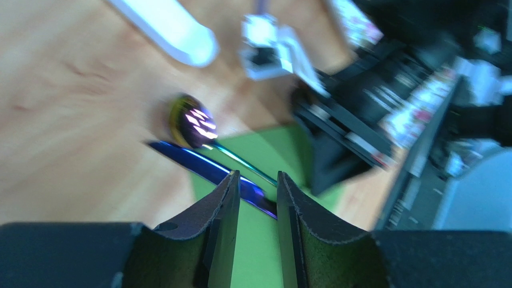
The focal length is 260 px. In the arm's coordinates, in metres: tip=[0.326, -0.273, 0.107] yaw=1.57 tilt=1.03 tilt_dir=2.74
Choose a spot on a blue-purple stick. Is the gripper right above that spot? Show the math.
Blue-purple stick: pixel (204, 168)
Where the gripper would land: (200, 170)
Error right in the picture ≈ 0.003 m
Error up in the picture ≈ 0.002 m
Picture right, in the arm's axes = (cos(yaw), sin(yaw)) = (cos(1.57), sin(1.57)) = (0.001, 1.000)
Picture up, in the arm's axes = (-sin(yaw), cos(yaw)) = (-1.000, 0.001)
Move = error right * picture right + error up * picture up = 0.003 * (0.001, 1.000) + 0.002 * (-1.000, 0.001) = (-0.002, 0.003) m
Target = tip + move = (0.326, -0.273) + (-0.002, 0.003) = (0.324, -0.270) m
Distance to move = sqrt((-0.002)^2 + 0.003^2) = 0.004 m
Lined up (within 0.02 m)? 0.004 < 0.02, so yes
